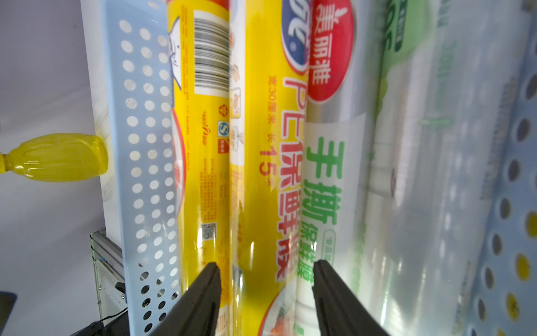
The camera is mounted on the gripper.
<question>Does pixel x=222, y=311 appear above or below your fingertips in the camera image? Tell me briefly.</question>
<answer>Pixel x=222, y=311 appears below the fingertips in the camera image.</answer>
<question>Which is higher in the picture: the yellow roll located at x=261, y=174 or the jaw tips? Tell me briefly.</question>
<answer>In the picture, the yellow roll located at x=261, y=174 appears higher than the jaw tips.</answer>
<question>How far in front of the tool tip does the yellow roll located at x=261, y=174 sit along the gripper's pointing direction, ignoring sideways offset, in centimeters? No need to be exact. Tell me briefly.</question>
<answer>Approximately 2 cm.</answer>
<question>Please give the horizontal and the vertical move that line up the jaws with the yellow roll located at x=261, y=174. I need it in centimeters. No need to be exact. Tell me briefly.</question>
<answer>Correction is 0 cm to the left and 4 cm up.</answer>
